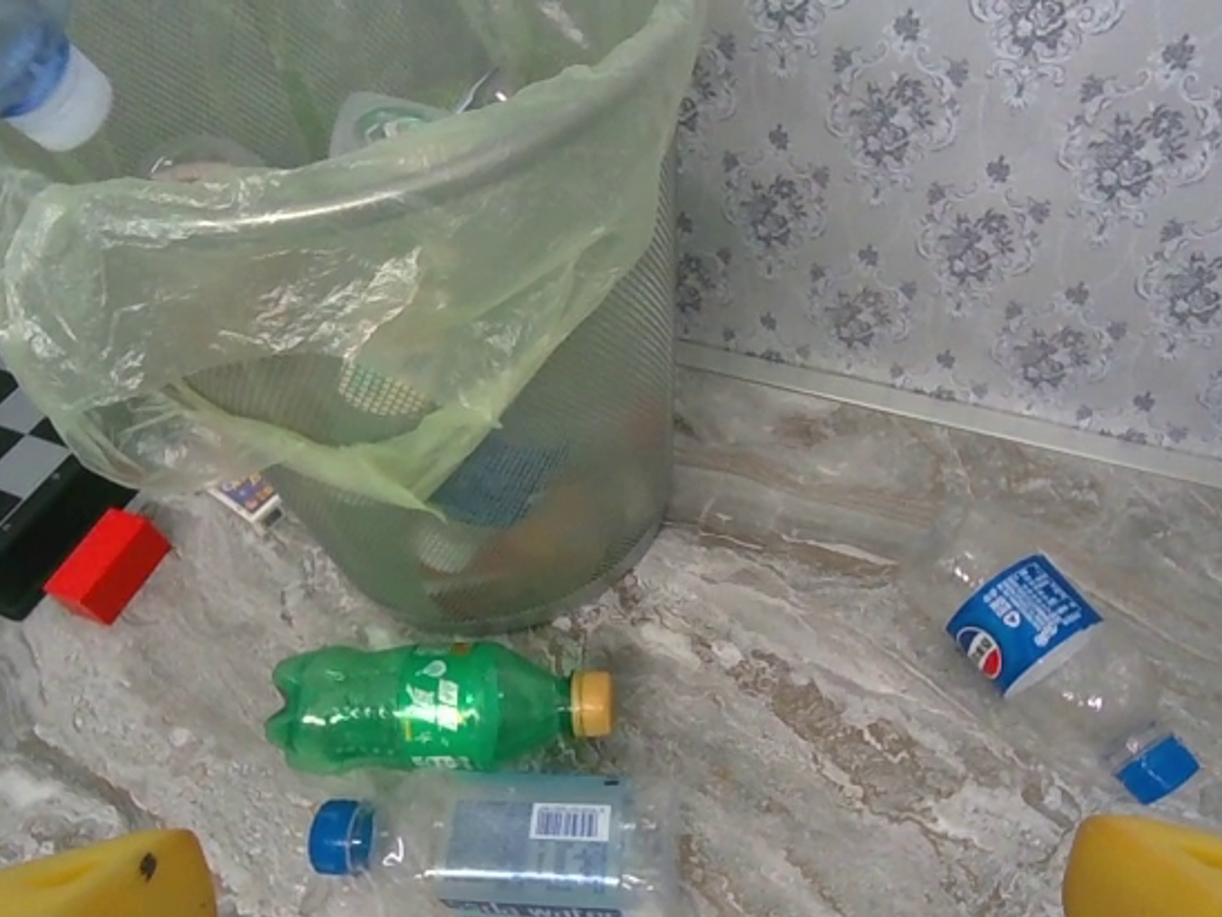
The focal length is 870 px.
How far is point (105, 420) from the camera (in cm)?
26.4
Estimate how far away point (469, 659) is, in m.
0.40
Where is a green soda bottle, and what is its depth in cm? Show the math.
Position in the image: (427, 703)
Edge pixels: (279, 709), (611, 705)
Size in the image = sqrt((611 - 279)^2 + (709 - 705)^2) = 332 px
True size ≈ 15.6 cm
Distance = focal length * true size / size in the image = 870 * 15.6 / 332 = 40.9 cm
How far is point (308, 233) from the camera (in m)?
0.23
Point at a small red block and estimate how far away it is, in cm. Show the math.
Position in the image: (108, 563)
Edge pixels: (74, 610), (148, 517)
Size in the image = sqrt((148 - 74)^2 + (610 - 517)^2) = 119 px
True size ≈ 6.4 cm
Distance = focal length * true size / size in the image = 870 * 6.4 / 119 = 46.8 cm
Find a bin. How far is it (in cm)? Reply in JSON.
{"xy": [471, 201], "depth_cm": 24.1}
